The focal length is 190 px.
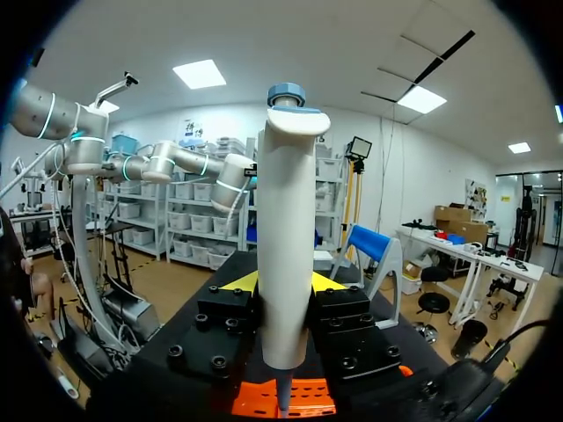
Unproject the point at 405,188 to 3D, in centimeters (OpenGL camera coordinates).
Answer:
(206.5, 29.3, -269.0)

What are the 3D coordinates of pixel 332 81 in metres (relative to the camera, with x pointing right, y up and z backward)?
(0.610, 1.597, -1.940)

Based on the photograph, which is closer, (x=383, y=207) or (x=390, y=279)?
(x=390, y=279)

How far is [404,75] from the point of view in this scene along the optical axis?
4.689ft

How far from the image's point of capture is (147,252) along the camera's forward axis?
7.895 ft

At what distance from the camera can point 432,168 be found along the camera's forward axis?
2.664m

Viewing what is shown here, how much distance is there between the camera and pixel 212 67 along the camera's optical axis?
164.6cm

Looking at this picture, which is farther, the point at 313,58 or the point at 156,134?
the point at 156,134

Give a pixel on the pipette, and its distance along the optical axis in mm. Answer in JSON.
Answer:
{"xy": [287, 220], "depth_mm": 112}

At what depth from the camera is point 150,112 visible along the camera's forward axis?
2.677 meters

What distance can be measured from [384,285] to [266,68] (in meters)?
3.236

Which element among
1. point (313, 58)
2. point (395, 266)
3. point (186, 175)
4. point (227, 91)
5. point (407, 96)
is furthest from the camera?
point (186, 175)

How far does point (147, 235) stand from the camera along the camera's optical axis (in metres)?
2.474

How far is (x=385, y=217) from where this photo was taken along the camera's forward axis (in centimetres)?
271.0

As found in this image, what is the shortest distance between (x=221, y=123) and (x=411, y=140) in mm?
3346

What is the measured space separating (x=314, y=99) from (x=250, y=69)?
113.2 centimetres

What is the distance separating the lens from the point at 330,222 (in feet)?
8.789

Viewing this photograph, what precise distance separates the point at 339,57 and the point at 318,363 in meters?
2.286
